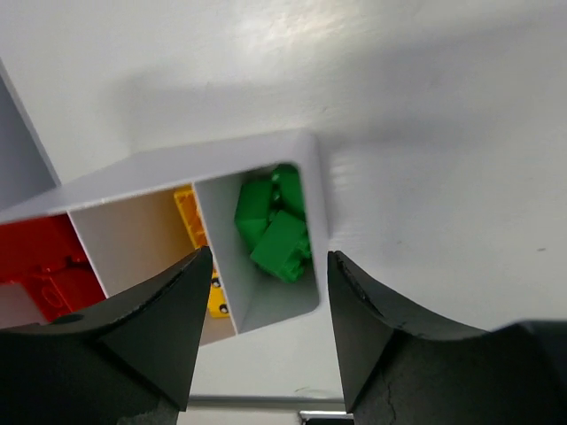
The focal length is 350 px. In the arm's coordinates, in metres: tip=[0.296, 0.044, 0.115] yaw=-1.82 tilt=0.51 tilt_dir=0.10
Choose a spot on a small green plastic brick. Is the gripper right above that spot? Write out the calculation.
Small green plastic brick: pixel (282, 251)
Where the gripper would land: (290, 209)
Offset right in the picture: about -0.001 m
Offset up in the picture: about -0.019 m
Picture right, in the arm's axes = (cos(yaw), sin(yaw)) = (cos(-1.82), sin(-1.82)) = (-0.247, -0.969)
Picture up, in the arm's axes = (-sin(yaw), cos(yaw)) = (0.969, -0.247)
Move = offset right * picture right + offset up * picture up = -0.001 * (-0.247, -0.969) + (-0.019) * (0.969, -0.247) = (-0.018, 0.006) m
Target = tip + move = (0.296, 0.044) + (-0.018, 0.006) = (0.278, 0.050) m
Distance to move = sqrt((-0.018)^2 + 0.006^2) = 0.019 m
Lined up (within 0.02 m)? 0.019 < 0.02, so yes
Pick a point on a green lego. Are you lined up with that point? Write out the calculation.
Green lego: pixel (286, 179)
Where the gripper would land: (290, 209)
Offset right in the picture: about -0.005 m
Offset up in the picture: about 0.014 m
Picture right, in the arm's axes = (cos(yaw), sin(yaw)) = (cos(-1.82), sin(-1.82)) = (-0.247, -0.969)
Picture up, in the arm's axes = (-sin(yaw), cos(yaw)) = (0.969, -0.247)
Move = offset right * picture right + offset up * picture up = -0.005 * (-0.247, -0.969) + 0.014 * (0.969, -0.247) = (0.015, 0.001) m
Target = tip + move = (0.296, 0.044) + (0.015, 0.001) = (0.311, 0.045) m
Distance to move = sqrt(0.015^2 + 0.001^2) = 0.015 m
Lined up (within 0.02 m)? 0.015 < 0.02, so yes
